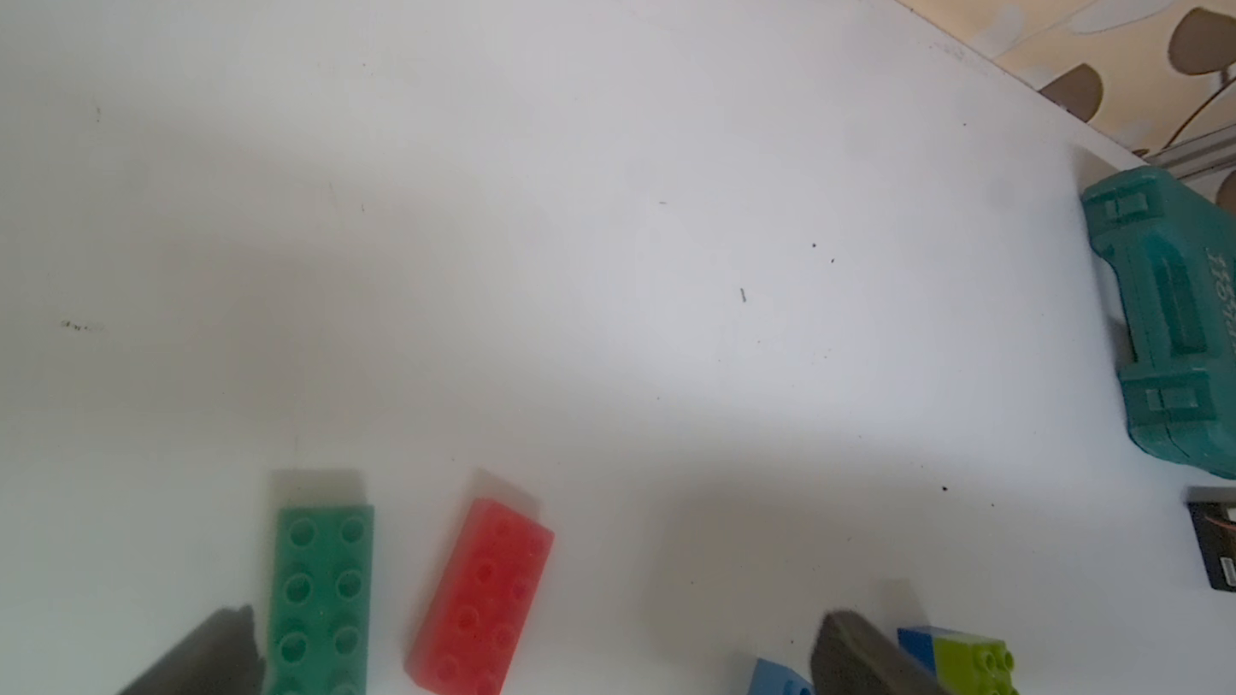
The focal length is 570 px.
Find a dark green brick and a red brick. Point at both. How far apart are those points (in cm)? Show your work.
Dark green brick: pixel (319, 618), depth ≈ 18.9 cm
Red brick: pixel (483, 605), depth ≈ 21.0 cm
Difference across the image ≈ 5.3 cm
Depth difference = 21.0 − 18.9 = 2.1 cm
Total distance = √(difference across the image² + depth difference²) = √(5.3² + 2.1²) = 5.7 cm
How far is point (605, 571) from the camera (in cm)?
25.6
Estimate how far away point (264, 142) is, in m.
0.238
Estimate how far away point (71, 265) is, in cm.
19.9
